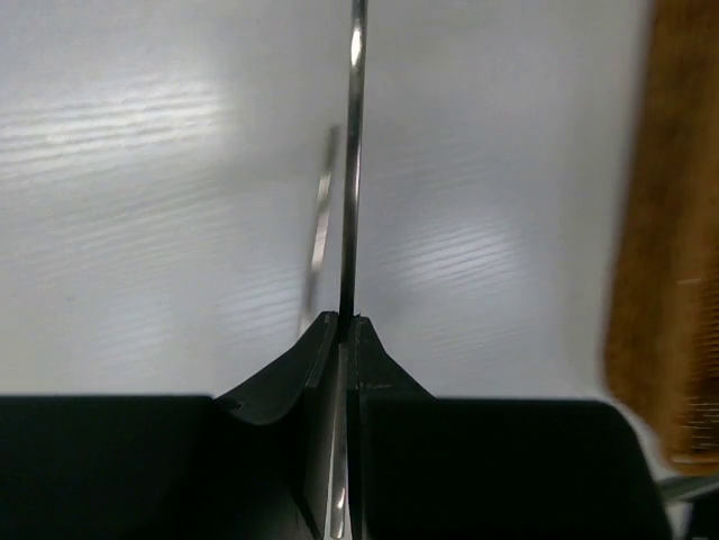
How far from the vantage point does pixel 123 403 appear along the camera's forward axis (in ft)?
0.112

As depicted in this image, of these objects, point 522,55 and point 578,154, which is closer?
point 522,55

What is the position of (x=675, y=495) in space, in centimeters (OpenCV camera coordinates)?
(26.4, 18.4, 36.4)

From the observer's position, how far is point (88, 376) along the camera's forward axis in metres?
0.219

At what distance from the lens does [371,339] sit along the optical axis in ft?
0.380

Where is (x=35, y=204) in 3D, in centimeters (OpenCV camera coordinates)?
(-13.8, -3.0, 18.5)

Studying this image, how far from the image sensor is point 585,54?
210mm

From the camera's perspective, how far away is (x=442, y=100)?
0.670ft

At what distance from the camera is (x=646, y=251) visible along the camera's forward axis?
232 millimetres

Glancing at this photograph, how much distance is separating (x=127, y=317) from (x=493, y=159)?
0.196m

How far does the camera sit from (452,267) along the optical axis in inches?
9.42

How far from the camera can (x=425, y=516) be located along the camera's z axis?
0.095 ft

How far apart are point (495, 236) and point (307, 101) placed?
12.0 centimetres

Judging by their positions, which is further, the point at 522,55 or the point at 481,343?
the point at 481,343

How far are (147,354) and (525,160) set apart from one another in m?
0.216

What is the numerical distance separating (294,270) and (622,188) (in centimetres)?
18.5

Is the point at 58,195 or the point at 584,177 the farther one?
the point at 584,177
